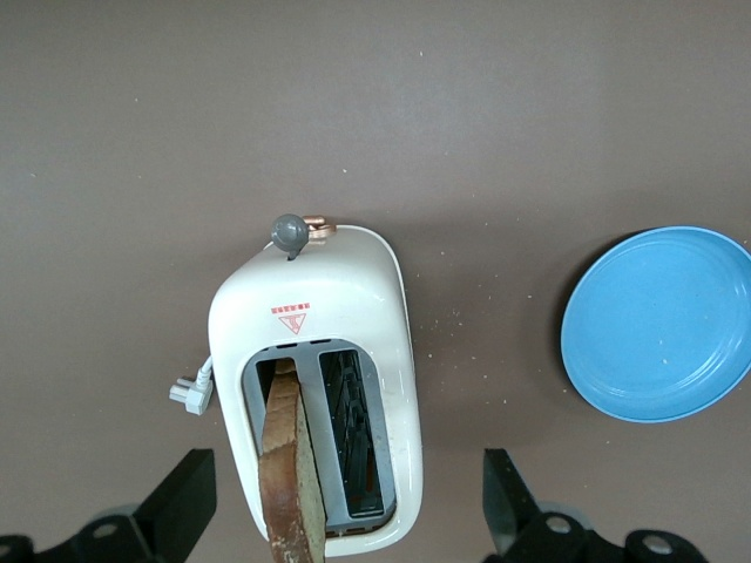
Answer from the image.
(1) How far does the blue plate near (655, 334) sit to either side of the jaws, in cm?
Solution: right by 28.7 cm
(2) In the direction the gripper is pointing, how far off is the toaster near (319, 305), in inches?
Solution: 4.6 in
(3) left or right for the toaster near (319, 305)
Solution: left
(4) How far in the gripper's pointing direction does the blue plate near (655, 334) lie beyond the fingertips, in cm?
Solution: 29.0 cm
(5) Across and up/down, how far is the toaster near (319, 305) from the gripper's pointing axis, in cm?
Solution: left by 2.6 cm, then up by 4.0 cm
